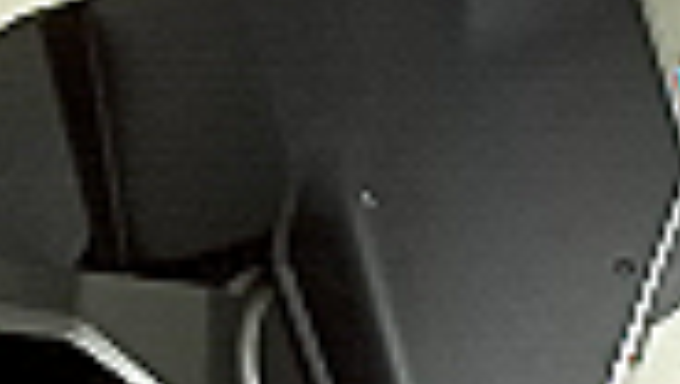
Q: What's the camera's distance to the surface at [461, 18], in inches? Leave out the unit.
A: 14.7
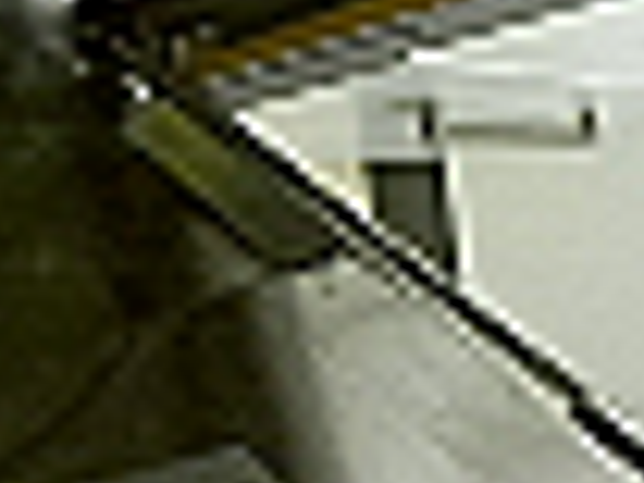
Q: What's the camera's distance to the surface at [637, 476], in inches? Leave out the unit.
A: 17.4
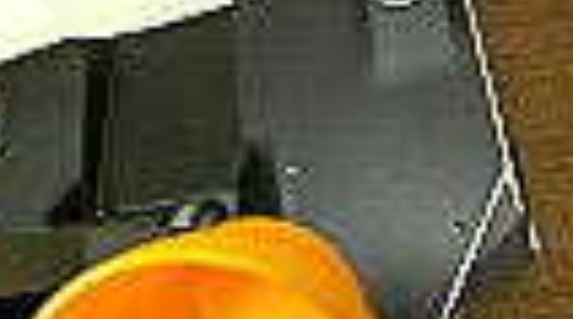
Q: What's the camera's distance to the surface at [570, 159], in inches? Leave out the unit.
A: 24.4
